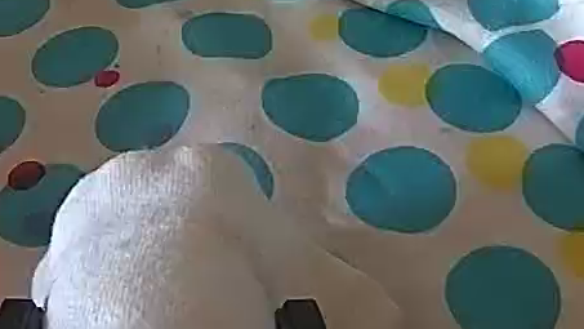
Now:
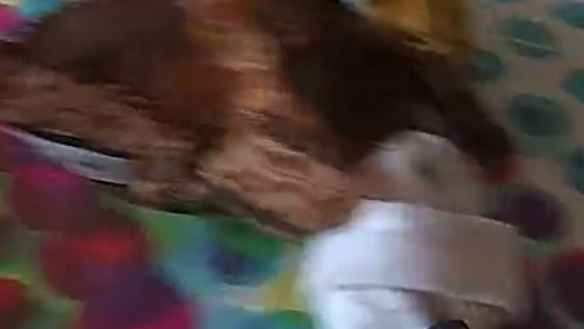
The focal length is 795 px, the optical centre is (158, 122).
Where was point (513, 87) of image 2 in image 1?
out of view
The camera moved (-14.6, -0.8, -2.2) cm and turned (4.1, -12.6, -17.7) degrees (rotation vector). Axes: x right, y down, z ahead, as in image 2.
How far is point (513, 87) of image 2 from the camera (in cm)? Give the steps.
Same point in image 1: out of view, so can't triangulate
Estimated depth ≈ 27.1 cm
